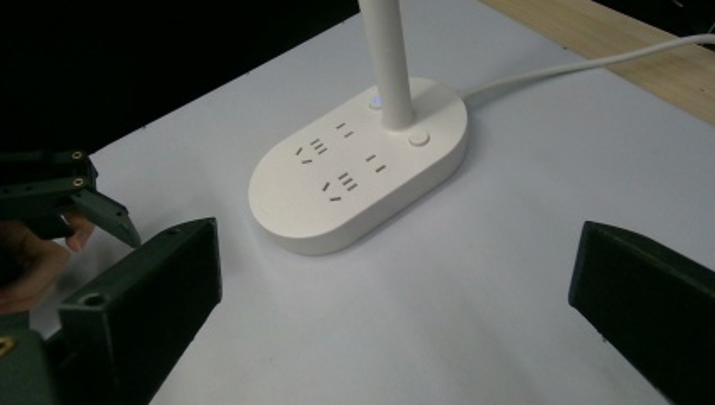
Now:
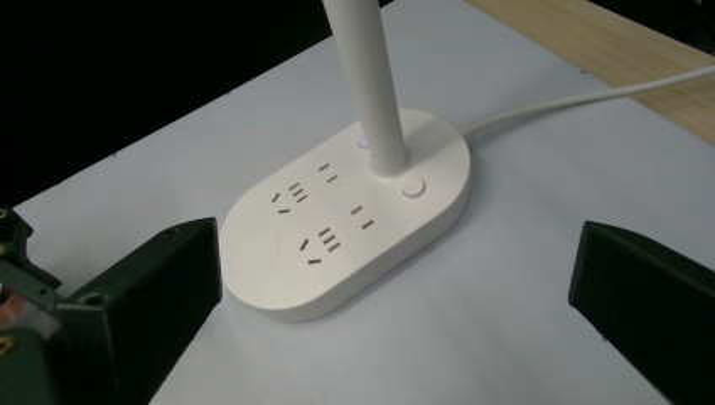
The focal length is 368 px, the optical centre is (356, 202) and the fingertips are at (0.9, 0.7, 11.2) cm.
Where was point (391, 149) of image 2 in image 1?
[402, 106]
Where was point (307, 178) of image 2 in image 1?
[326, 134]
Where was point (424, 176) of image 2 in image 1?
[428, 129]
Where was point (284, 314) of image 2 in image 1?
[308, 243]
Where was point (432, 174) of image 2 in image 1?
[435, 128]
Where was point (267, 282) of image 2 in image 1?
[294, 216]
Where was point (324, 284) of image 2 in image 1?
[344, 216]
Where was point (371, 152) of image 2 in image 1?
[383, 111]
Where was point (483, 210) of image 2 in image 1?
[479, 162]
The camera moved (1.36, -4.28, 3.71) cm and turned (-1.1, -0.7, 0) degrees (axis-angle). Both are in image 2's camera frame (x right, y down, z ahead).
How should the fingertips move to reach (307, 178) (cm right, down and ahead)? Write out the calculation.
Same point in image 1: (326, 134)
Lens distortion: small
Without the rotation = (326, 134) rotated by (1.1, 0.7, 0) degrees = (330, 127)
Shift in y = 127 - 178 = -51 px
Pixels from centre = 127 - 202 = -75 px
Depth = (focal length * move down - pixels from centre * move ahead) / shift = (368 * (-4.28) - (-75) * 3.71) / (-51) = (-1575.04 - (-278.25)) / (-51) = -1296.79 / (-51) = 25.4 cm
Right of the camera = (x - centre x) * depth / focal length = (307 - 356) * 25.4 / 368 = -3.4 cm
Down from the camera = (y - centre y) * depth / focal length = (178 - 202) * 25.4 / 368 = -1.7 cm
Offset = (right, down, depth) - fingertips = (-3.4, -1.7, 25.4) - (0.9, 0.7, 11.2) = (-4.3, -2.4, 14.2) cm
Would the fingertips close on that exact spot? no
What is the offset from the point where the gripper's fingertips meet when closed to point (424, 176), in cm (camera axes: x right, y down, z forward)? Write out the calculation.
Same point in image 1: (428, 129)
Lens distortion: small
Without the rotation = (428, 129) rotated by (1.1, 0.7, 0) degrees = (433, 121)
Shift in y = 121 - 176 = -55 px
Pixels from centre = 121 - 202 = -81 px
Depth = (focal length * move down - pixels from centre * move ahead) / shift = (368 * (-4.28) - (-81) * 3.71) / (-55) = (-1575.04 - (-300.51)) / (-55) = -1274.53 / (-55) = 23.2 cm
Right of the camera = (x - centre x) * depth / focal length = (424 - 356) * 23.2 / 368 = 4.3 cm
Down from the camera = (y - centre y) * depth / focal length = (176 - 202) * 23.2 / 368 = -1.6 cm
Offset = (right, down, depth) - fingertips = (4.3, -1.6, 23.2) - (0.9, 0.7, 11.2) = (3.4, -2.3, 12.0) cm
Would the fingertips close on that exact spot? no
